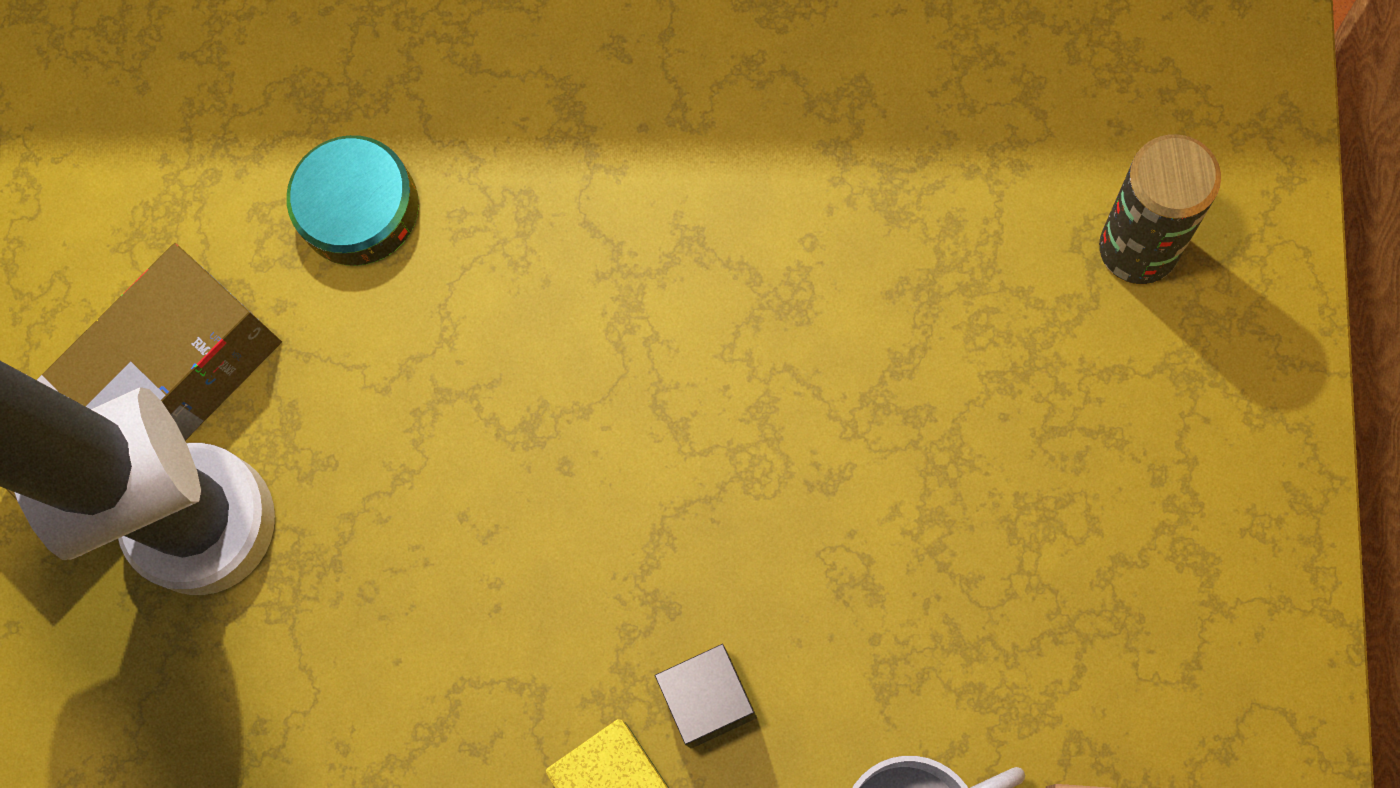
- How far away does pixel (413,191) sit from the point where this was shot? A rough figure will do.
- about 1.18 meters
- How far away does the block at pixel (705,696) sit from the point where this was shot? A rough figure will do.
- about 1.05 meters
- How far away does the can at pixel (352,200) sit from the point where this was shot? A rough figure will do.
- about 1.17 meters
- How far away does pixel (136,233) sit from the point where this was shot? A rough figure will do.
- about 1.21 meters
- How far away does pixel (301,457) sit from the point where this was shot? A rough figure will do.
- about 1.16 meters
